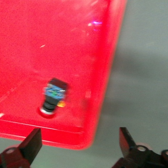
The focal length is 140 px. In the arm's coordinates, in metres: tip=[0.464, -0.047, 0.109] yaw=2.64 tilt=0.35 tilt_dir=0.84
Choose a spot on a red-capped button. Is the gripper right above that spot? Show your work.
Red-capped button: at (54, 96)
Going straight down, the gripper lands at: (88, 92)
Gap right in the image: about -0.059 m
Gap up in the image: about 0.006 m, after correcting for the viewing angle (in raw pixels, the point is below the landing spot)
Image right, in the arm's axes = (cos(yaw), sin(yaw)) = (cos(2.64), sin(2.64)) = (-0.877, 0.481)
Image up, in the arm's axes = (-sin(yaw), cos(yaw)) = (-0.481, -0.877)
Move = gap right * image right + gap up * image up = -0.059 * (-0.877, 0.481) + 0.006 * (-0.481, -0.877) = (0.049, -0.034) m
Target = tip + move = (0.464, -0.047) + (0.049, -0.034) = (0.513, -0.081) m
Distance to move = sqrt(0.049^2 + (-0.034)^2) = 0.060 m
Lined up (within 0.02 m)? 0.060 >= 0.02, so no
